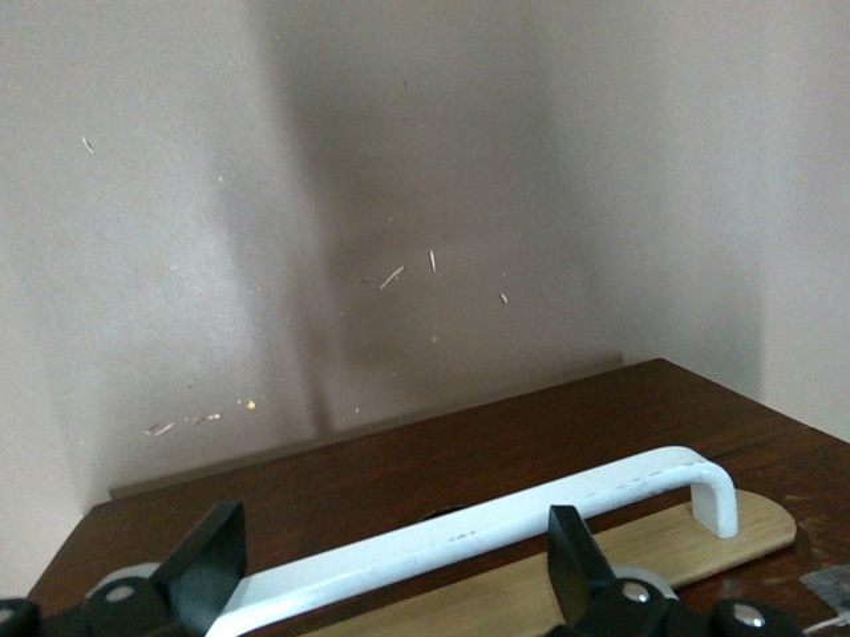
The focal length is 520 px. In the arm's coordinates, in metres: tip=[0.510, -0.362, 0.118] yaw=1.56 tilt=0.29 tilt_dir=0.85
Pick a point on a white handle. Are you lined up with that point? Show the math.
White handle: at (284, 591)
Where the gripper would land: (396, 518)
Offset right in the image: about -0.035 m
Offset up in the image: about -0.006 m
Image right, in the arm's axes = (cos(yaw), sin(yaw)) = (cos(1.56), sin(1.56)) = (0.011, 1.000)
Image up, in the arm's axes = (-sin(yaw), cos(yaw)) = (-1.000, 0.011)
Move = offset right * image right + offset up * image up = -0.035 * (0.011, 1.000) + (-0.006) * (-1.000, 0.011) = (0.006, -0.035) m
Goal = tip + move = (0.510, -0.362) + (0.006, -0.035) = (0.516, -0.397) m
Distance to move = sqrt(0.006^2 + (-0.035)^2) = 0.036 m
Lined up (within 0.02 m)? 0.036 >= 0.02, so no
